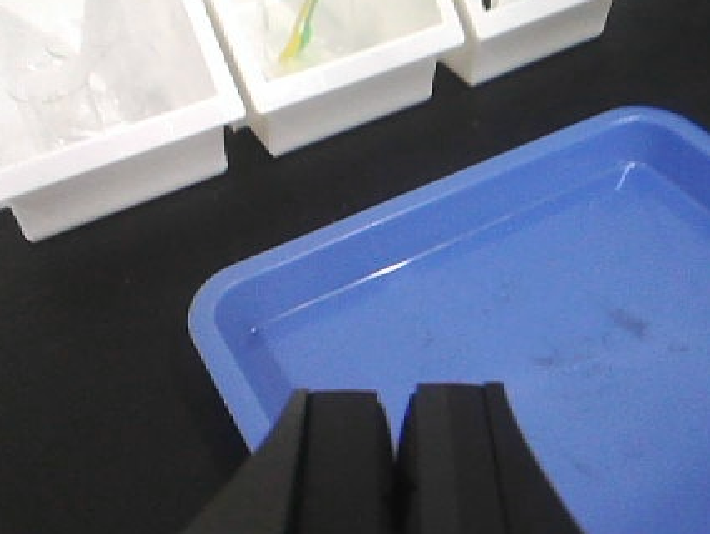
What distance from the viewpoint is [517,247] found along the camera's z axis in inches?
18.76

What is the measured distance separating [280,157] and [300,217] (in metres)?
0.06

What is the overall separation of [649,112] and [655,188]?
0.05 meters

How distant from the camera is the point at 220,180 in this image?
54.4cm

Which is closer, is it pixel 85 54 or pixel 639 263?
pixel 639 263

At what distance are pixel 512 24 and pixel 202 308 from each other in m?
0.29

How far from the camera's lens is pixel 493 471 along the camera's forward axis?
98mm

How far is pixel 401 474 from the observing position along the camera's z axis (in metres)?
0.10

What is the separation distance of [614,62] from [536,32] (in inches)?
2.73

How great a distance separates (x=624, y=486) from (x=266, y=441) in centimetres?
30.5

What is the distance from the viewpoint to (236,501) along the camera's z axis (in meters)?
0.09

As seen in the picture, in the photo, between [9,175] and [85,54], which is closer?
[9,175]

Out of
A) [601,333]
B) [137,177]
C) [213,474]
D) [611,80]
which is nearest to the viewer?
[213,474]

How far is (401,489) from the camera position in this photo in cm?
9.9

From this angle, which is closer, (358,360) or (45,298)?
(358,360)

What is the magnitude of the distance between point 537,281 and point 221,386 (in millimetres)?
184

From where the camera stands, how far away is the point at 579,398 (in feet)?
1.32

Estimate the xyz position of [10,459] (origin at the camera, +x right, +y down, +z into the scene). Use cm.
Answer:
(-16.4, 9.2, 40.8)

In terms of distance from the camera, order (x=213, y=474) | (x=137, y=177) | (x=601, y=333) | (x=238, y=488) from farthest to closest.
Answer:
1. (x=137, y=177)
2. (x=601, y=333)
3. (x=213, y=474)
4. (x=238, y=488)

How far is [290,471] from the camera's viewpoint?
0.10 meters

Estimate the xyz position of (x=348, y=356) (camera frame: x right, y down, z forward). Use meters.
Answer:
(-0.003, 0.047, 0.432)

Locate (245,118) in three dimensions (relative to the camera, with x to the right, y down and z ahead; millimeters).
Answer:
(-75, -102, 565)

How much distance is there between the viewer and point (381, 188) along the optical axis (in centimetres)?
52.7
